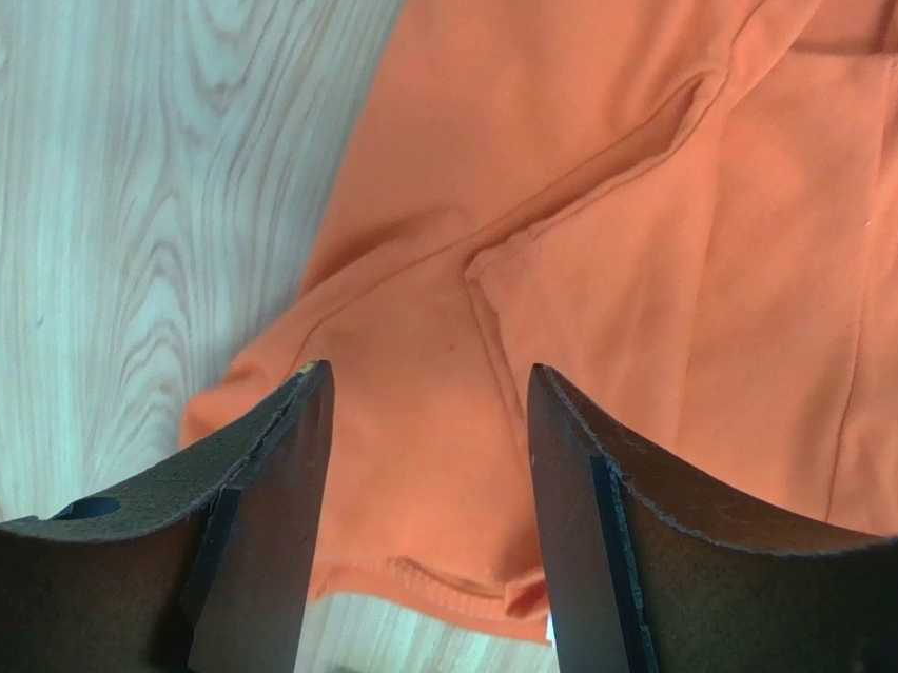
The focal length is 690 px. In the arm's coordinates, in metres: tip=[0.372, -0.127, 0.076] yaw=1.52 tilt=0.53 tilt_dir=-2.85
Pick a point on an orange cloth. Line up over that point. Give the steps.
Orange cloth: pixel (717, 186)
Spot straight below the gripper: (467, 300)
Error right in the picture ≈ 0.065 m
Error up in the picture ≈ 0.033 m
Picture right, in the arm's axes = (cos(yaw), sin(yaw)) = (cos(1.52), sin(1.52)) = (0.051, 0.999)
Picture up, in the arm's axes = (-sin(yaw), cos(yaw)) = (-0.999, 0.051)
Move = error right · picture right + error up · picture up = 0.065 · (0.051, 0.999) + 0.033 · (-0.999, 0.051) = (-0.030, 0.067) m
New position = tip + move = (0.372, -0.127) + (-0.030, 0.067) = (0.342, -0.060) m
Distance to move = √((-0.030)² + 0.067²) = 0.073 m
Lined up before moving (within 0.02 m)? 0.073 ≥ 0.02, so no
